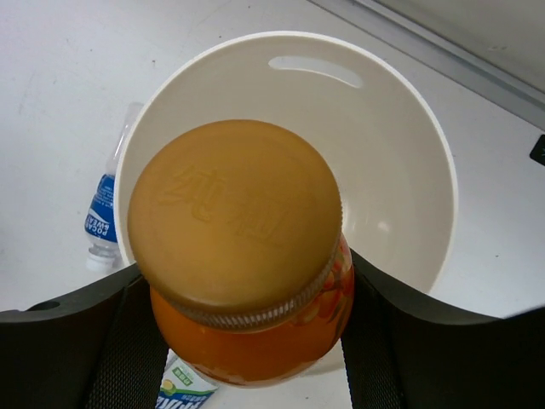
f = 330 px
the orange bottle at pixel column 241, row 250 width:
0.04 metres.
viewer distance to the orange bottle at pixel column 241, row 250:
0.07 metres.
